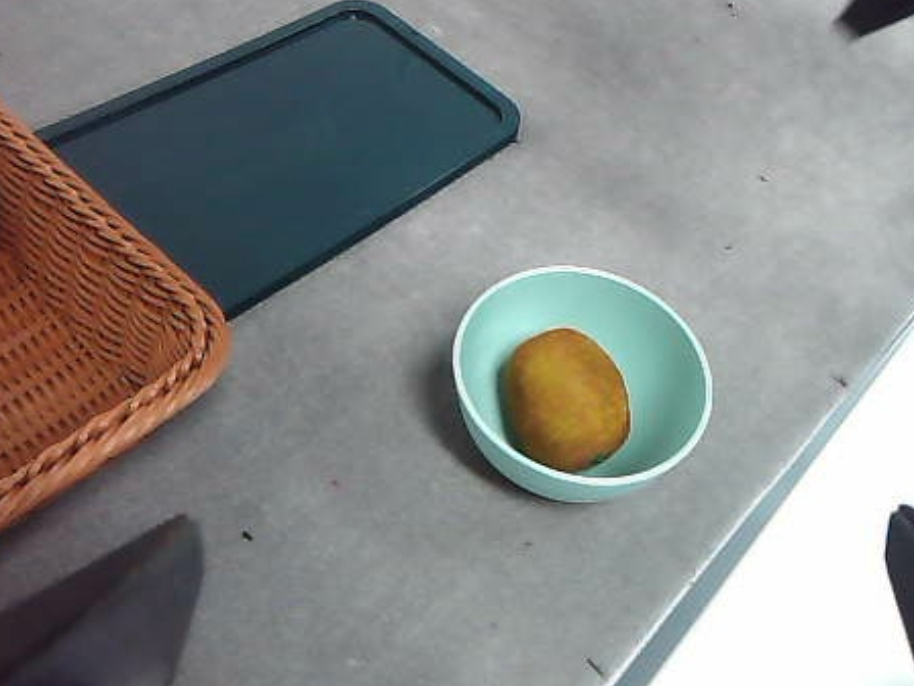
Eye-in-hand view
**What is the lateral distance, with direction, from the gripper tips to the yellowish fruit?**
0.007 m to the right to line up with the yellowish fruit.

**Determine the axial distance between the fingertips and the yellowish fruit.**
Close to 0.276 m.

